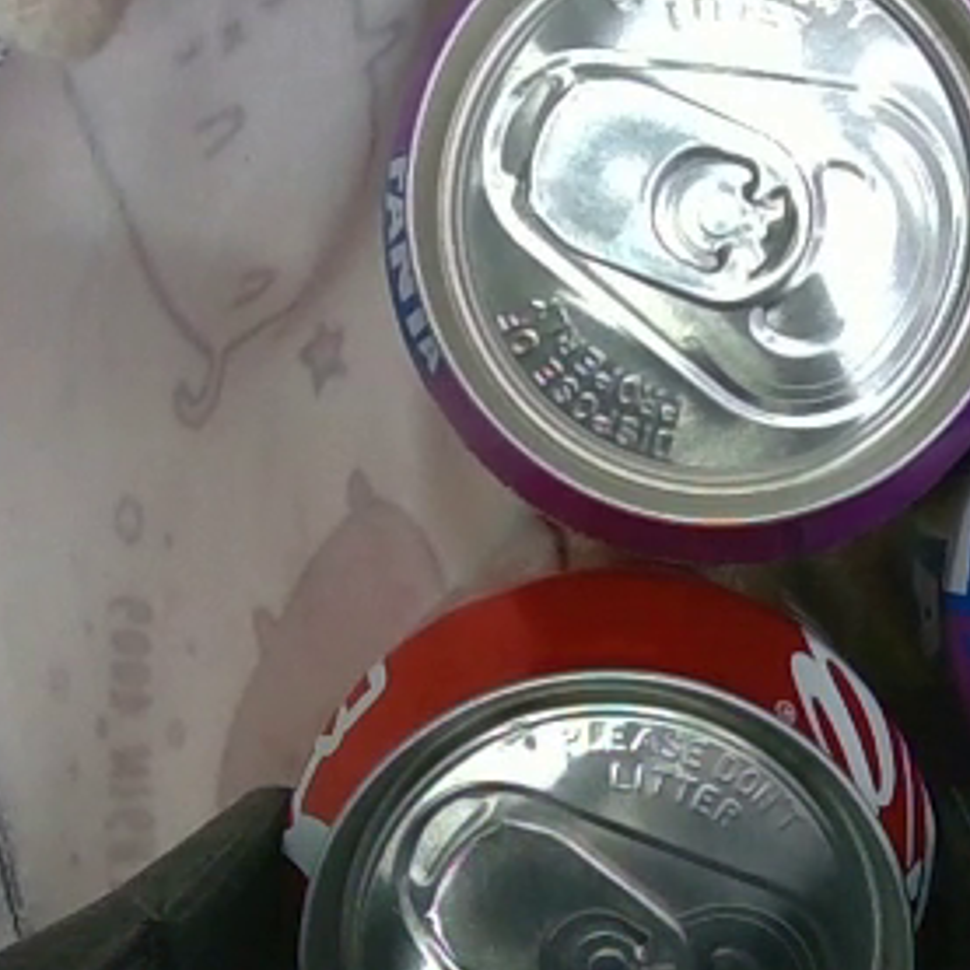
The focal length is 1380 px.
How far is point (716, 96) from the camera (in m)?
0.12
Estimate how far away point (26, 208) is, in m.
0.12
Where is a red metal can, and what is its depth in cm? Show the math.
Location: (614, 838)
Opposite edges: (306, 908), (915, 908)
Size in the image = 915 - 306 = 609 px
True size ~ 5.3 cm
Depth = focal length * true size / size in the image = 1380 * 5.3 / 609 = 12.0 cm
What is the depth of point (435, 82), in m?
0.12
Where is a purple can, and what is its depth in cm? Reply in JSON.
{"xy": [723, 190], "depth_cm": 11.9}
